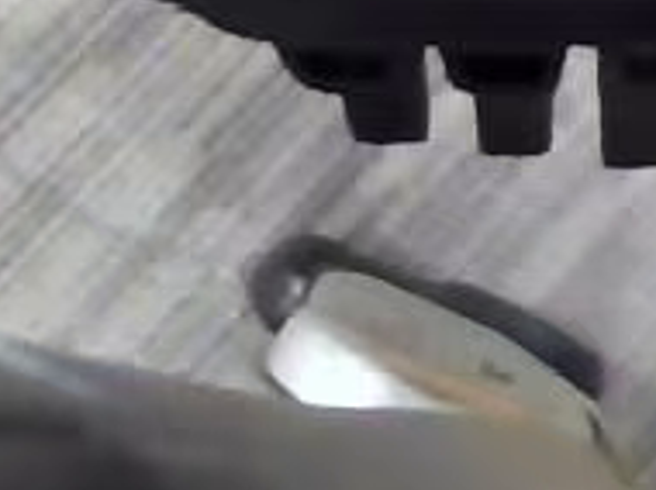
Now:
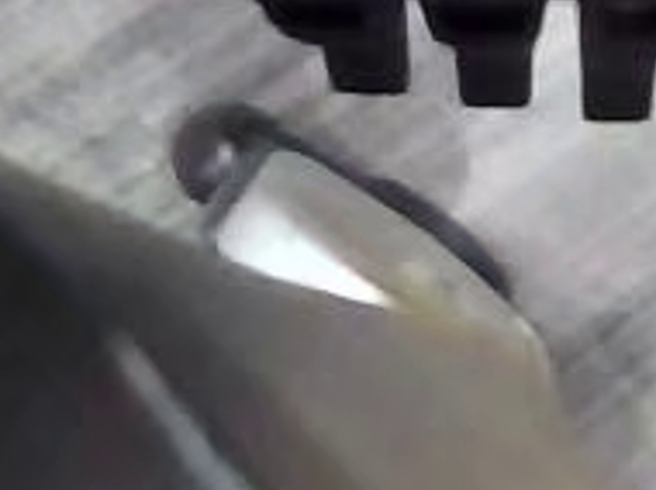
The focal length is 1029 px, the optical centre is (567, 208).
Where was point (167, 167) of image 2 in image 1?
[244, 310]
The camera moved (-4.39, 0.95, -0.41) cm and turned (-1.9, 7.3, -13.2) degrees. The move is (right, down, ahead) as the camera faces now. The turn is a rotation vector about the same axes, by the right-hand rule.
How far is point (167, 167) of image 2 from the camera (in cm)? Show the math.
Same point in image 1: (244, 310)
Lens distortion: small
Corrected for the turn = (244, 310) rotated by (1.9, -7.3, 13.2) degrees = (83, 185)
Parallax in x = 83 − 167 = -84 px
Pixels from centre = 83 − 567 = -484 px
Depth = (focal length × move right − pixels from centre × move ahead) / parallax = (1029 × (-4.39) − (-484) × (-0.41)) / (-84) = (-4517.31 − 198.44) / (-84) = -4715.75 / (-84) = 56.1 cm
